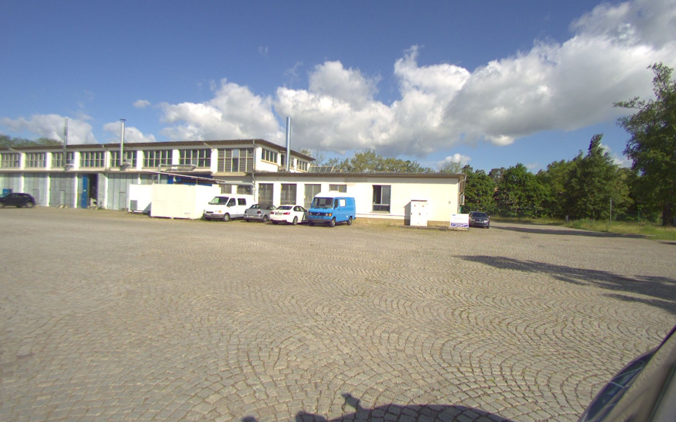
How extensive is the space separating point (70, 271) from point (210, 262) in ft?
8.68

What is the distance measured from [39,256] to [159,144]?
1295 inches

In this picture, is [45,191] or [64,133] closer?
[64,133]

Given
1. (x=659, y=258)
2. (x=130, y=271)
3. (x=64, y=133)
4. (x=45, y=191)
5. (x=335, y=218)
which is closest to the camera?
(x=130, y=271)

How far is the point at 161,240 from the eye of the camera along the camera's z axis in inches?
495

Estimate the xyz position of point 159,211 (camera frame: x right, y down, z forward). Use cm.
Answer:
(-1439, 2, 2849)

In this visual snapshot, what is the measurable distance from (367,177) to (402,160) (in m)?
49.6

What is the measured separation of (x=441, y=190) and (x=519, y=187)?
51741 millimetres

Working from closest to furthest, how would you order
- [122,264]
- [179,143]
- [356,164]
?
[122,264] < [179,143] < [356,164]

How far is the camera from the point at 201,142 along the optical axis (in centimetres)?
3611

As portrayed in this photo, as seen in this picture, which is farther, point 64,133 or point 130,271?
point 64,133

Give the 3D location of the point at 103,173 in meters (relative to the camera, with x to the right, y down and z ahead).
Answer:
(-26.97, -4.16, 40.53)

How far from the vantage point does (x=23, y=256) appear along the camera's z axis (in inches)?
329

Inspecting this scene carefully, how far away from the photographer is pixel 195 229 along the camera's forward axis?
696 inches

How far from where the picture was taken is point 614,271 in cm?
1082

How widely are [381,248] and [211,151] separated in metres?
27.9

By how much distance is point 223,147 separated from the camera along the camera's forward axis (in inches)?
1395

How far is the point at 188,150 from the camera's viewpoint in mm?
38986

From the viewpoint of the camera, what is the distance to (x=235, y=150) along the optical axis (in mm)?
34992

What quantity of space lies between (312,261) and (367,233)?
1065 centimetres

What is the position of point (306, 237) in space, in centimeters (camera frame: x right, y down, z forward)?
(-138, 112, 1541)

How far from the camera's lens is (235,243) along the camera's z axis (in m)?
12.3

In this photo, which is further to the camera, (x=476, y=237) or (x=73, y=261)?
(x=476, y=237)
